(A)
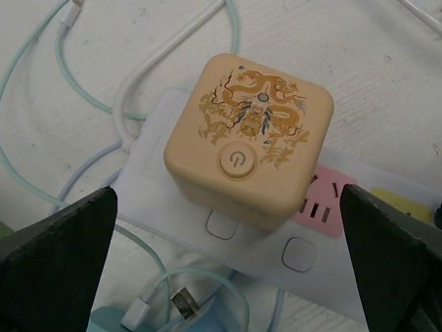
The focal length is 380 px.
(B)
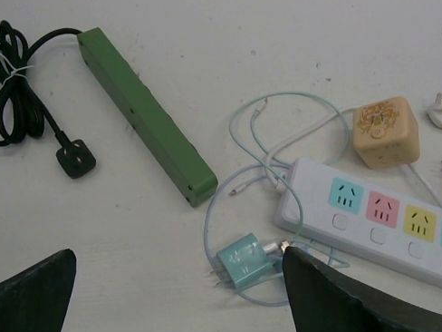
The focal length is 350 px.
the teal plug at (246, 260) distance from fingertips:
0.205 metres.
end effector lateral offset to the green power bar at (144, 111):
Left by 0.049 metres.
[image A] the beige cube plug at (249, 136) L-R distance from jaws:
Right by 0.008 metres.
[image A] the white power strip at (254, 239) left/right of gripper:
Right.
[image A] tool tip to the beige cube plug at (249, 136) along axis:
0.014 metres.
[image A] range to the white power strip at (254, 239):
0.194 metres.
